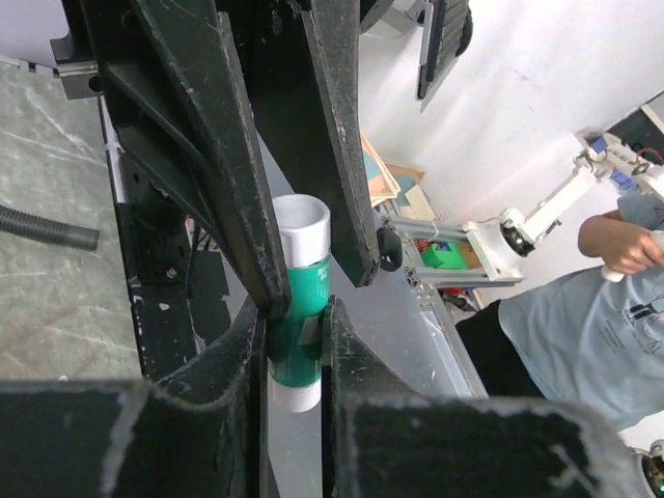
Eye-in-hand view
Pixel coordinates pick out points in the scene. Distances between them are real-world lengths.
* **point x=33, y=82 ↔ point x=226, y=87 distance:** 64.0 centimeters
* **distance camera to point x=21, y=67:** 58.5 centimeters
* **distance point x=363, y=376 to point x=527, y=387:** 111.4 centimeters
* **camera proximity point x=527, y=387 vs point x=174, y=57:** point x=174, y=57
* **measured depth of point x=226, y=87:** 9.5 centimeters
* **nearer to lens (point x=363, y=376 / point x=33, y=82):** point x=363, y=376
